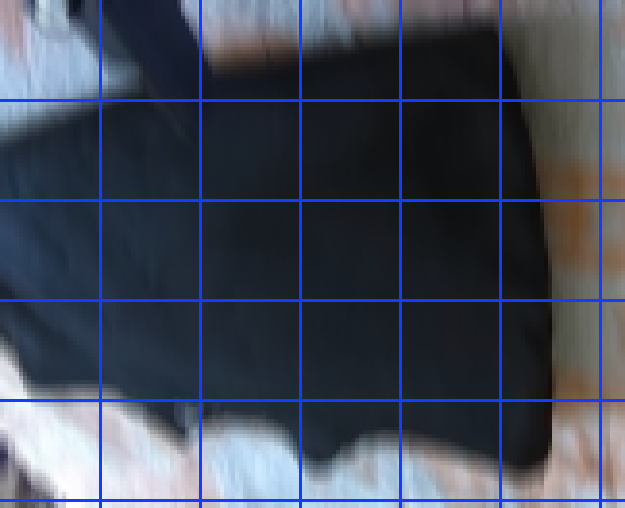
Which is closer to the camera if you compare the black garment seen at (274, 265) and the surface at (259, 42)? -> the surface at (259, 42)
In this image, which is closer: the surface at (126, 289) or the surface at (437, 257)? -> the surface at (437, 257)
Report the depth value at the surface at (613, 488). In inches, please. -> 11.7 inches
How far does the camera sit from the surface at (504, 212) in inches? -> 7.0 inches
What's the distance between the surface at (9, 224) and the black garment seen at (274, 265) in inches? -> 7.2 inches
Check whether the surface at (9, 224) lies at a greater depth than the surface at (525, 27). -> yes
